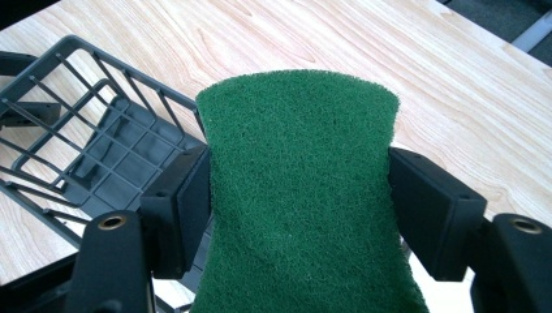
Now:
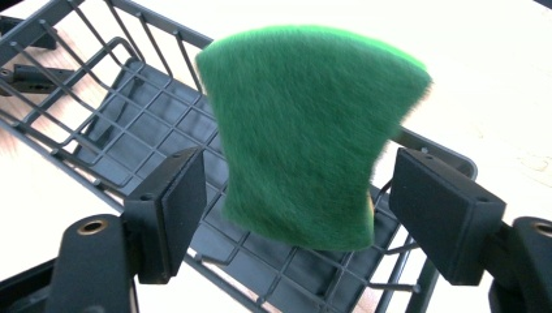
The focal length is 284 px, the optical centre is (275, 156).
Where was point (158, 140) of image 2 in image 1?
[143, 180]
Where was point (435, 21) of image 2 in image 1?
[408, 54]
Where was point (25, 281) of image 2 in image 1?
on the gripper
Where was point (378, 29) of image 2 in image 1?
[355, 61]
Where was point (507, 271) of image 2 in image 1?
on the gripper
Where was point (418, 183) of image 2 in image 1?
on the gripper
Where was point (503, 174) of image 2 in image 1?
hidden
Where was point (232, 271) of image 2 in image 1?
hidden
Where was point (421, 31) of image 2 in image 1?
[395, 64]
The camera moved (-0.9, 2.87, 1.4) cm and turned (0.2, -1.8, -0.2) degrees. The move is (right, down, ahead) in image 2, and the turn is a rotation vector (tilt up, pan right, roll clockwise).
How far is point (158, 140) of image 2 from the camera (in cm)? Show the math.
In image 1: (143, 180)
Lens distortion: small
Without the rotation = (143, 180) rotated by (-0.2, 1.8, 0.2) degrees = (154, 180)
Parallax in y = 180 − 140 = 40 px
Pixels from centre = 180 − 156 = 24 px
Depth = (focal length × move down − pixels from centre × move ahead) ÷ parallax = (284 × 2.87 − 24 × 1.4) ÷ 40 = (815.08 − 33.6) ÷ 40 = 781.48 ÷ 40 = 19.5 cm
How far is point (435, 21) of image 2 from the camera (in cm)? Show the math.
In image 1: (408, 54)
Lens distortion: small
Without the rotation = (408, 54) rotated by (-0.2, 1.8, 0.2) degrees = (419, 54)
Parallax in y = 54 − 21 = 33 px
Pixels from centre = 54 − 156 = -102 px
Depth = (focal length × move down − pixels from centre × move ahead) ÷ parallax = (284 × 2.87 − (-102) × 1.4) ÷ 33 = (815.08 − (-142.8)) ÷ 33 = 957.88 ÷ 33 = 29.0 cm
